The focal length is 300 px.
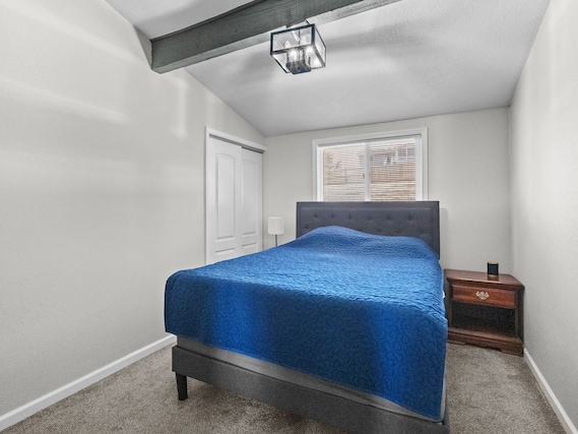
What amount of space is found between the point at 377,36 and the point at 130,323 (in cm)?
298

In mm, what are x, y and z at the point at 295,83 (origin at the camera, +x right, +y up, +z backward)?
(55, 1334, -3029)

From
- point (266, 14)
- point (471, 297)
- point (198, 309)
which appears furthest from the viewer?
point (471, 297)

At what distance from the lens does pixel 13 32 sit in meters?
1.70

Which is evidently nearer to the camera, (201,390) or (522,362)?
(201,390)

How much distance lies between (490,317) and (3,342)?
3.87m

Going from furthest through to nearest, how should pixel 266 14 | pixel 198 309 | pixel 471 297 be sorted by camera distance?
pixel 471 297, pixel 266 14, pixel 198 309

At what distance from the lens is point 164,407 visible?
1.78 m

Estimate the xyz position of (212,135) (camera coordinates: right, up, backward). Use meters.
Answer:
(-0.85, 0.90, -3.29)

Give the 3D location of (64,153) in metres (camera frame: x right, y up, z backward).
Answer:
(-1.50, 0.42, -1.95)

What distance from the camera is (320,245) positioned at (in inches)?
118

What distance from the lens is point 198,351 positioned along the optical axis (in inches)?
68.2

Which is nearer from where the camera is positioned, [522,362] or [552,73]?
[552,73]

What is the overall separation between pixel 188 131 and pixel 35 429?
2467mm

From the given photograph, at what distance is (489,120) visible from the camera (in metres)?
3.09

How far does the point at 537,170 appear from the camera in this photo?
6.98ft

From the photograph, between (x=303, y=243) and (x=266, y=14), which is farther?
(x=303, y=243)

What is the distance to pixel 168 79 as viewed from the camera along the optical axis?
2736 millimetres

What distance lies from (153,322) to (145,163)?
1395 mm

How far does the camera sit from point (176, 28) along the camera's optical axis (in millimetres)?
2447

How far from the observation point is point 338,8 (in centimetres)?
183

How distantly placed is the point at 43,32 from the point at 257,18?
1373mm

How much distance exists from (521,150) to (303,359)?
8.09 ft
